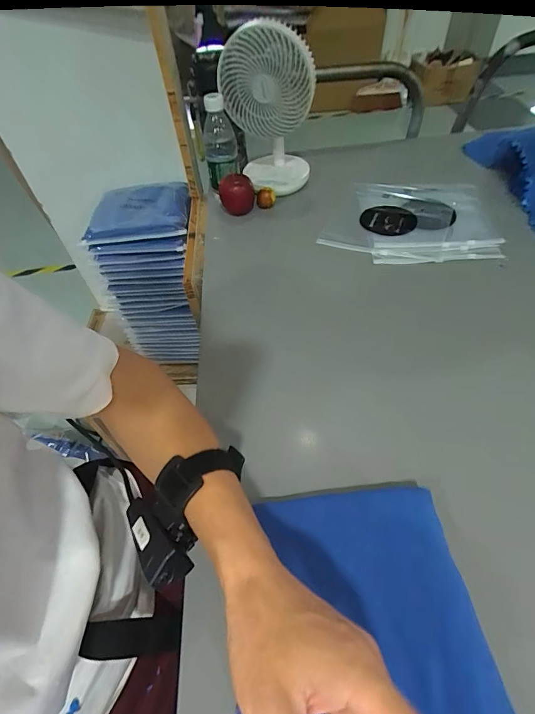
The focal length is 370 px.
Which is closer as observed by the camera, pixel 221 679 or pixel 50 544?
pixel 221 679

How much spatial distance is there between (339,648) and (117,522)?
321 millimetres

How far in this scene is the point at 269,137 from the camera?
2.119ft

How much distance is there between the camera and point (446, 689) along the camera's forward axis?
0.258m

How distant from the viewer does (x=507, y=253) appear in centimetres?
57.0

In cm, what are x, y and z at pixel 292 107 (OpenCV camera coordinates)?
(4.0, -39.3, 57.9)

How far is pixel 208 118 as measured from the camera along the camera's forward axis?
62.6 cm

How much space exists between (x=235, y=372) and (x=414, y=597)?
39.1 cm

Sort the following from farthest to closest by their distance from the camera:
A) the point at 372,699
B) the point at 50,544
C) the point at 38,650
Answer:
the point at 50,544 > the point at 38,650 > the point at 372,699

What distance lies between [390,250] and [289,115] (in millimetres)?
275

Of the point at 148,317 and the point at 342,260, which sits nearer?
the point at 342,260

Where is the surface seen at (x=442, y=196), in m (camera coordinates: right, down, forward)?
(0.314, -0.288, 0.657)

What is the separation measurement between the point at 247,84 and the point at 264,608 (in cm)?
66.9

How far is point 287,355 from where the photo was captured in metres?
0.571

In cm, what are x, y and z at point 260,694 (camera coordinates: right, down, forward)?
(-0.4, 17.4, 18.8)

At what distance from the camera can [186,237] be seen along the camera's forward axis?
0.653 meters

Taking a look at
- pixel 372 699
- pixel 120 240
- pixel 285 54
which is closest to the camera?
pixel 372 699

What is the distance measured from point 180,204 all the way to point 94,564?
0.602m

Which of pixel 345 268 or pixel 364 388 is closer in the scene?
pixel 364 388

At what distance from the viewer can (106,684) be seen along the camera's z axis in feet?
1.148

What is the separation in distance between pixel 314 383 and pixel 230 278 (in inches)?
9.44

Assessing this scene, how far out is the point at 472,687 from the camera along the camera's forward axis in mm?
257

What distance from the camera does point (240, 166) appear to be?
730mm
